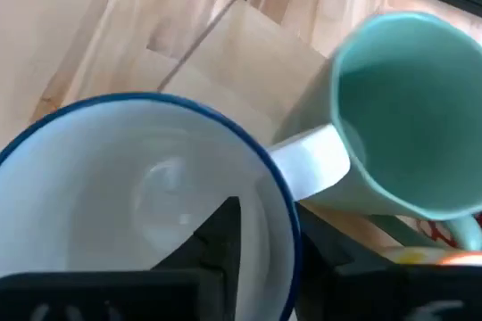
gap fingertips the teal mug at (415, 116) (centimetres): 12.1
